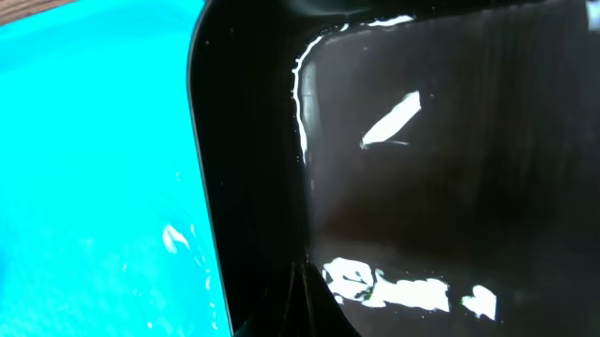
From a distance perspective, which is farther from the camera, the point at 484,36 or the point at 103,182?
the point at 103,182

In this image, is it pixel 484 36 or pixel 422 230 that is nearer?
pixel 484 36

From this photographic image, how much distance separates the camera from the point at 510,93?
0.08 m

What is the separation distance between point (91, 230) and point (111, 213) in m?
0.03

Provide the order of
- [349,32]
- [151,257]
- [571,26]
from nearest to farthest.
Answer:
[571,26] → [349,32] → [151,257]

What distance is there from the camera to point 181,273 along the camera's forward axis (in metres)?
0.15

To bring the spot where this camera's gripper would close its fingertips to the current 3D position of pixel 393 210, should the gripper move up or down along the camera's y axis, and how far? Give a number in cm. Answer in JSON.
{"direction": "up", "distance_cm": 2.1}

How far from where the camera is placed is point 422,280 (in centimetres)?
10.2

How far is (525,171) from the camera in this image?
0.08 meters

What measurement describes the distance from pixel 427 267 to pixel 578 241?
40 millimetres

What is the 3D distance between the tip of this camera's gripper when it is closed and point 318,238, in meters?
0.02

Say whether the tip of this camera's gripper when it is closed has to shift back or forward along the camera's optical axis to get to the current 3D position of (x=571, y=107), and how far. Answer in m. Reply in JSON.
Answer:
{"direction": "back", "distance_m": 0.022}

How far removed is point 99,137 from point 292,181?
10.6 centimetres

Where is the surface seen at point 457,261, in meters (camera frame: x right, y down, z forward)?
(0.050, 0.030, 0.095)

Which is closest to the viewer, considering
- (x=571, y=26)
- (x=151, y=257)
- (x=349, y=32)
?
(x=571, y=26)

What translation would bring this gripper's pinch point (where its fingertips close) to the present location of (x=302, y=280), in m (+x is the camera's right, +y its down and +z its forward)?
(0.002, -0.004, -0.012)

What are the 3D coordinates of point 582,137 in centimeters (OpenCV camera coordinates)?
(6.9, -0.7, 7.3)

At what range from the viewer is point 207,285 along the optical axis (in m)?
0.14

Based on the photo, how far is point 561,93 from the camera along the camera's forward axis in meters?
0.07

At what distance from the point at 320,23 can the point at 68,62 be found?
0.421ft

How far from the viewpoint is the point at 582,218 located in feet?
0.25

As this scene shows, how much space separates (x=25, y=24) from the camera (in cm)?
13.2

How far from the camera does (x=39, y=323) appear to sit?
235 mm

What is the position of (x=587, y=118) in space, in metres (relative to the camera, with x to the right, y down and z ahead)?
(0.069, -0.012, 0.072)

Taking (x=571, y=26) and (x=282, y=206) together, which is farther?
(x=282, y=206)

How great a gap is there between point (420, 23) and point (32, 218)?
25.2cm
